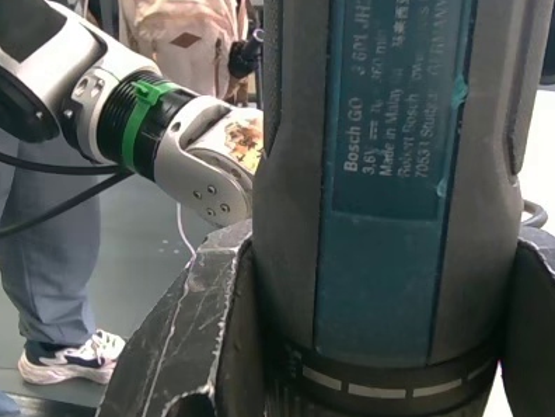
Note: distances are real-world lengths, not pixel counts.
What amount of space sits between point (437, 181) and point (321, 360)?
0.030 m

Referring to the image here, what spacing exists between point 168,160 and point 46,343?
37.05 inches

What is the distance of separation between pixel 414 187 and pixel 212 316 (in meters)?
0.028

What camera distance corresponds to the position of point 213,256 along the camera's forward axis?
77 millimetres

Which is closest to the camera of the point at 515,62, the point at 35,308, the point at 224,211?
the point at 515,62

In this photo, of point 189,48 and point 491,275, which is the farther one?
point 189,48

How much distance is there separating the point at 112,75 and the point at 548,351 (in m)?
0.278

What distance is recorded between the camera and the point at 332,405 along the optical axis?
0.078 metres

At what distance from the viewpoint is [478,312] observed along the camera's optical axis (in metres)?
0.071

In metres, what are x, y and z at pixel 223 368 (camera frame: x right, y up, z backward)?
(-0.006, -0.017, -0.063)

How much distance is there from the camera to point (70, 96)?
0.303 metres

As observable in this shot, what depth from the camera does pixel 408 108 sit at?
0.195ft

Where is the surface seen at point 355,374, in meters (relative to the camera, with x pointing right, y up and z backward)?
(0.011, -0.022, -0.075)

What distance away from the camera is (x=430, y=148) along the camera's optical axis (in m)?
0.061

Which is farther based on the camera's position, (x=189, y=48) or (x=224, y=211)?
(x=189, y=48)

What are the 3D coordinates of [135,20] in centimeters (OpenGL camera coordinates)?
(-31.0, 41.3, -122.9)

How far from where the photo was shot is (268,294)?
77 millimetres

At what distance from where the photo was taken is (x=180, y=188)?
0.289m

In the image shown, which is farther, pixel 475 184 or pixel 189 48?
pixel 189 48

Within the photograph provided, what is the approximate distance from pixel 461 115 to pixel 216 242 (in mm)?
39

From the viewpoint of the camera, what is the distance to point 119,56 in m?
0.310

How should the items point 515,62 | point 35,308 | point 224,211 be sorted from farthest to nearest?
point 35,308
point 224,211
point 515,62

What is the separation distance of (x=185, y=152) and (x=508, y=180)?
0.743ft
